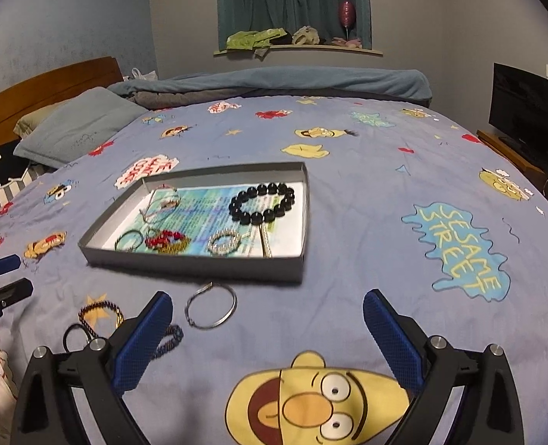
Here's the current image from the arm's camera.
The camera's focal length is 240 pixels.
The z-distance from the camera to the spot at (120, 53) is 131 centimeters.
The actual distance between the spot at (265, 397) and the spot at (388, 269) is close to 16 centimeters.
Of the two, the spot at (265, 397) and the spot at (457, 311), the one nearest the camera is the spot at (265, 397).
From the lens, the spot at (243, 90) is about 107 centimeters away.
